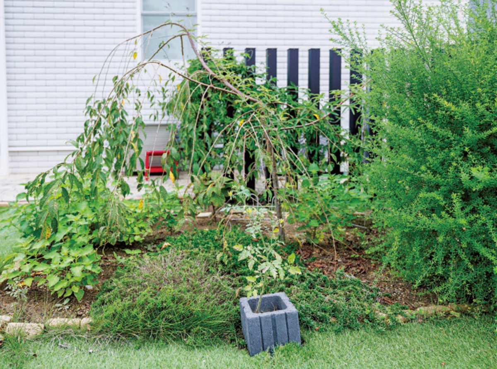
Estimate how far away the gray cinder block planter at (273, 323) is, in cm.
203.3
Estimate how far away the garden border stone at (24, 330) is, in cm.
219.7
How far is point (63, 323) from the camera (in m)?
2.246
